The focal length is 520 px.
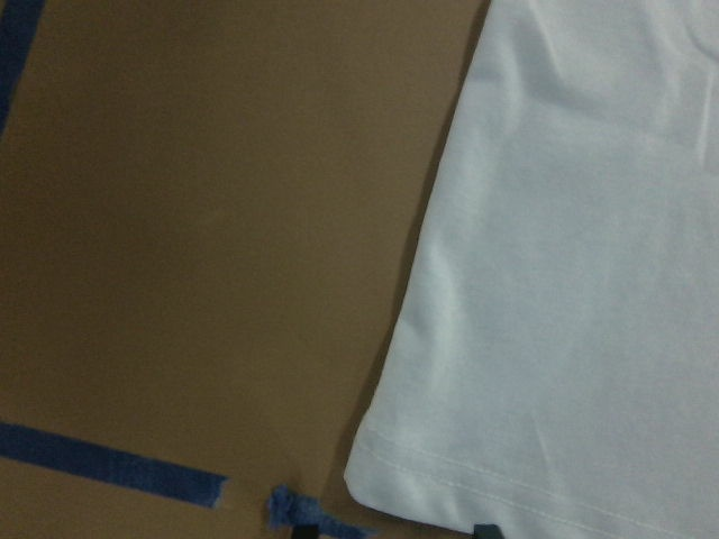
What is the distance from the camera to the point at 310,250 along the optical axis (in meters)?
0.16

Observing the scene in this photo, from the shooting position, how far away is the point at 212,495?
15.6 centimetres

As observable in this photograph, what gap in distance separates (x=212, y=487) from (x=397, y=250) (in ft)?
0.30

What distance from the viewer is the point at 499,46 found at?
166mm

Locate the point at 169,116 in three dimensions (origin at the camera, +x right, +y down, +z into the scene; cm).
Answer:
(-5.6, -4.6, 15.3)

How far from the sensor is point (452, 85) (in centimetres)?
16.4

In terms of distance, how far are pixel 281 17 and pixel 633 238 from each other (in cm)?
13.2

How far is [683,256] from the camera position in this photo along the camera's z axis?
0.572ft

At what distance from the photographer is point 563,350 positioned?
169 mm

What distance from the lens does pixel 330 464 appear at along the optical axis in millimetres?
160

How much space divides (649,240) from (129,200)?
0.17 m

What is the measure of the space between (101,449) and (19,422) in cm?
2.4

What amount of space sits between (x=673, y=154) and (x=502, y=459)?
115 mm

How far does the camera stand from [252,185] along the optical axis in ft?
0.51

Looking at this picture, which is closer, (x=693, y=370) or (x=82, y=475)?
(x=82, y=475)

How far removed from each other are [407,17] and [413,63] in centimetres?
1.4

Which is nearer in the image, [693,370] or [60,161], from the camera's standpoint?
[60,161]

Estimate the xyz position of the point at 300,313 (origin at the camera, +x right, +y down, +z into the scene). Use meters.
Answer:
(-0.018, 0.013, 0.159)

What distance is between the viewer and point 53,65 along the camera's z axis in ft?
0.49

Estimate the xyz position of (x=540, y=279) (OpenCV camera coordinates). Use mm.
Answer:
(58, 2, 168)
